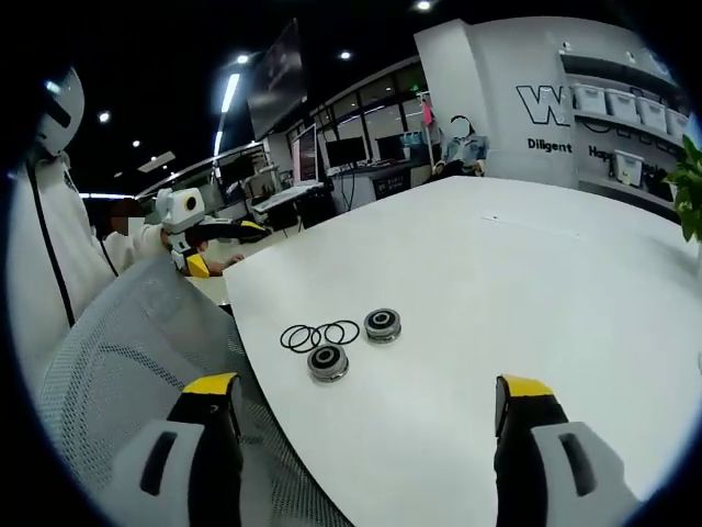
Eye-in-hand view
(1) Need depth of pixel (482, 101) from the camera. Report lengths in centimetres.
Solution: 171.1 centimetres.
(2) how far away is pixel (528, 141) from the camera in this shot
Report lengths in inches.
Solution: 65.8 inches.
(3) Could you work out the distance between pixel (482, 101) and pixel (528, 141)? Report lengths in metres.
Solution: 0.632 metres.
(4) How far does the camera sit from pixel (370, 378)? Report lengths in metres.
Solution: 0.212 metres.
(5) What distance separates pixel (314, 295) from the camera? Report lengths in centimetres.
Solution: 37.0 centimetres.
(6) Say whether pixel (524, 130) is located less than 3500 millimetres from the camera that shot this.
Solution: Yes.
